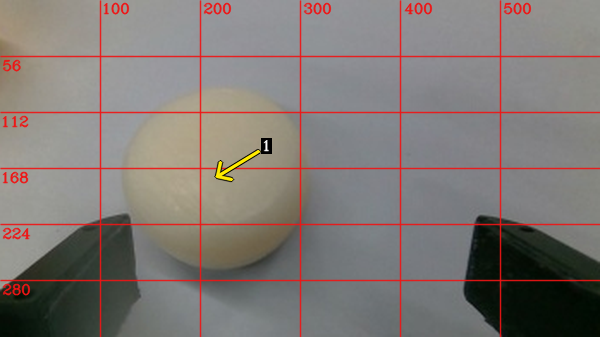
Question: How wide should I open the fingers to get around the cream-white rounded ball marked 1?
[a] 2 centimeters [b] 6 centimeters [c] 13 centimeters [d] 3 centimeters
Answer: b

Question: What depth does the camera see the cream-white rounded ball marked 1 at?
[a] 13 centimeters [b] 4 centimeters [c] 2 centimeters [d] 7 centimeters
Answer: a

